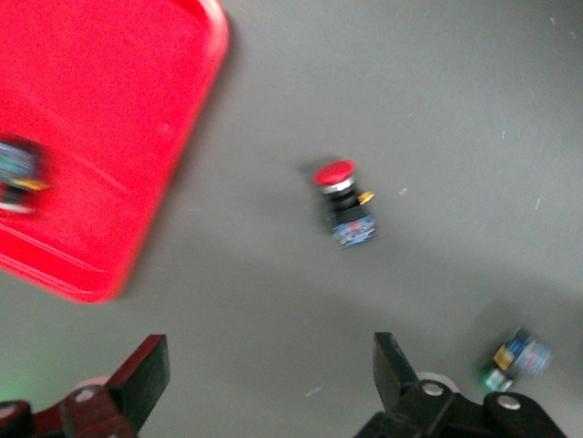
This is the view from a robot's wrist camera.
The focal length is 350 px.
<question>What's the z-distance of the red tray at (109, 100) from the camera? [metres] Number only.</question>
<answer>0.321</answer>
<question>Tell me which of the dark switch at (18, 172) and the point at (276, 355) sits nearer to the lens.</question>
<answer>dark switch at (18, 172)</answer>
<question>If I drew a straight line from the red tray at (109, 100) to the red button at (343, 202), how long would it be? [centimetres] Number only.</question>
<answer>23.4</answer>
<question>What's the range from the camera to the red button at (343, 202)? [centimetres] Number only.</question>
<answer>32.6</answer>
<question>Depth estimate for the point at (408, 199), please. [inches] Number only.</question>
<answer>13.7</answer>
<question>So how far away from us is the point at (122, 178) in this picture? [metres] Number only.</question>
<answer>0.347</answer>
